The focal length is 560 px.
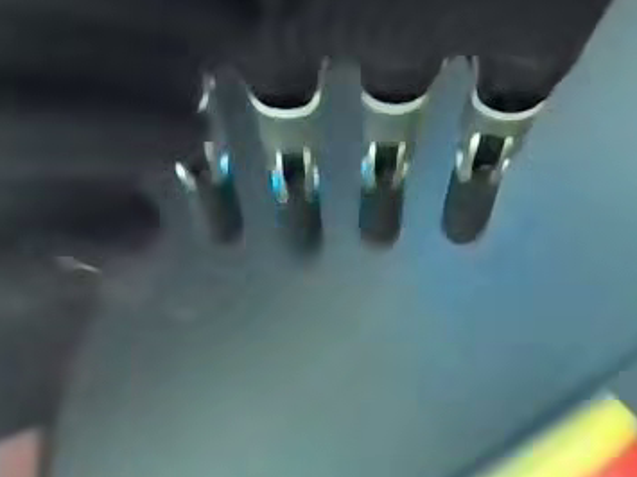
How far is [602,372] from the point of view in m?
0.274

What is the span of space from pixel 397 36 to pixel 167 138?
1.24 inches

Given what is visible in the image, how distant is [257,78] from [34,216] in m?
0.036

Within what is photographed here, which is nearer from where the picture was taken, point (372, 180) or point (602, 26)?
point (372, 180)

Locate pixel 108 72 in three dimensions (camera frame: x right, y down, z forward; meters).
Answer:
(-0.021, -0.016, 0.062)

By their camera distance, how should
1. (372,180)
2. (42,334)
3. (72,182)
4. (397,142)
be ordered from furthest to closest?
(372,180), (397,142), (42,334), (72,182)

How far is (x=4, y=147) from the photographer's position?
66 mm

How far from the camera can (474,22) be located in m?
0.077

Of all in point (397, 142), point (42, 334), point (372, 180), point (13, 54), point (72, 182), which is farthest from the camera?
point (372, 180)

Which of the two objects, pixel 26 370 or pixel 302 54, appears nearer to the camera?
pixel 302 54

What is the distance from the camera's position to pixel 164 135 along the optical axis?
7.2 centimetres

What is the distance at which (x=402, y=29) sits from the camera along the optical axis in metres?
0.076

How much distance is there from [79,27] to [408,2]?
3.7 centimetres

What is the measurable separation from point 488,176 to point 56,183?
10.1 centimetres

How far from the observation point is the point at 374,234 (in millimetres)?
185

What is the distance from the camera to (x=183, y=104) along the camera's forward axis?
0.071 meters

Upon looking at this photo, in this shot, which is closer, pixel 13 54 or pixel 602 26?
pixel 13 54

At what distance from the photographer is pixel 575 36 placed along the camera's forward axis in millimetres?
82

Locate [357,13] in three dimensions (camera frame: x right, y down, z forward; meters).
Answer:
(0.005, -0.026, 0.073)

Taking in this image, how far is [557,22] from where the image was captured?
0.079 metres

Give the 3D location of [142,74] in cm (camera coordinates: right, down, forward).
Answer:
(-1.8, -1.7, 6.5)

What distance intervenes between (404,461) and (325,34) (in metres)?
0.267
